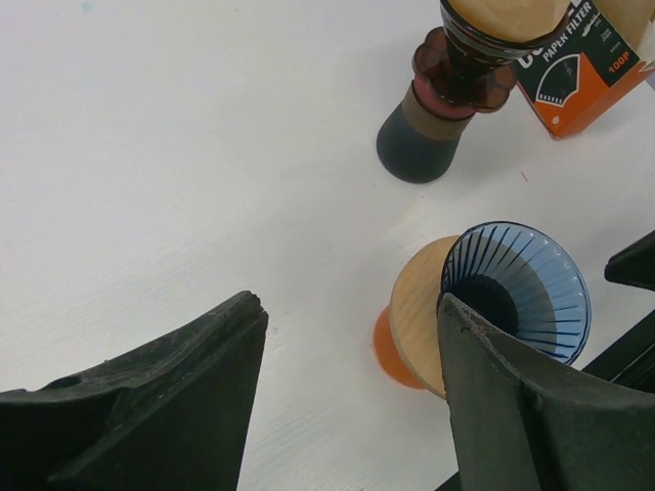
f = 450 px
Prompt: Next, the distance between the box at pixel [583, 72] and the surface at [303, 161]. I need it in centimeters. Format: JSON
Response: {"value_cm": 34}

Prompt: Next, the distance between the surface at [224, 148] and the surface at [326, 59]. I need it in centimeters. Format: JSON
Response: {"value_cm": 18}

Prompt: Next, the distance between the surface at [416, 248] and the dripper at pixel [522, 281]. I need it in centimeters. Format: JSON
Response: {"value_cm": 18}

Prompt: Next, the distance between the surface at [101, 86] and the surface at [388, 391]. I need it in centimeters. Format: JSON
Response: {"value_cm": 43}

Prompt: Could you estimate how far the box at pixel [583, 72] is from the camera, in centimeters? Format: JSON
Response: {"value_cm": 49}

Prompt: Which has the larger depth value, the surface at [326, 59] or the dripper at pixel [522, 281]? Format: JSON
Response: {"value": "surface at [326, 59]"}

